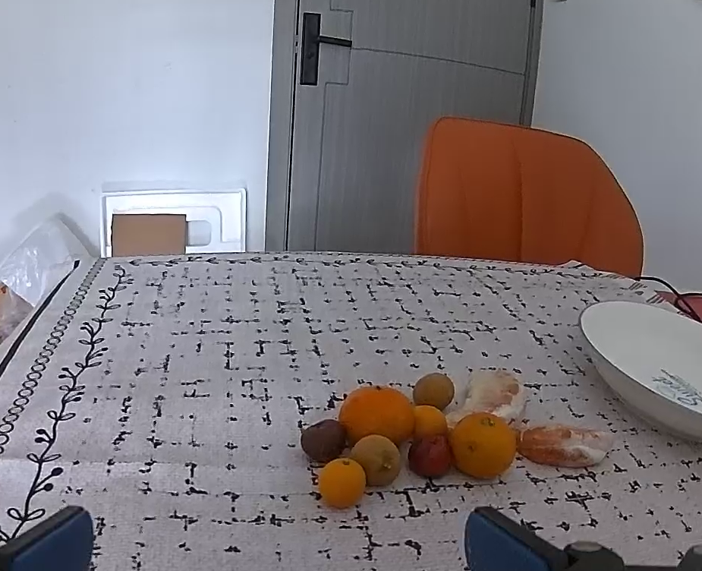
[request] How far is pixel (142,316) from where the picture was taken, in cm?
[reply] 45.3 centimeters.
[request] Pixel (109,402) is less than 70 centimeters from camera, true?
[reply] Yes.
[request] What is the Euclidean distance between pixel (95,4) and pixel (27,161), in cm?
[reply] 55.7 centimeters.
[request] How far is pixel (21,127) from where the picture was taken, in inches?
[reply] 61.1 inches.
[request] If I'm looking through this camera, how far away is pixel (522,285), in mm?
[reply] 613 millimeters.
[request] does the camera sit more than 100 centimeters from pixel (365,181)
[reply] Yes.
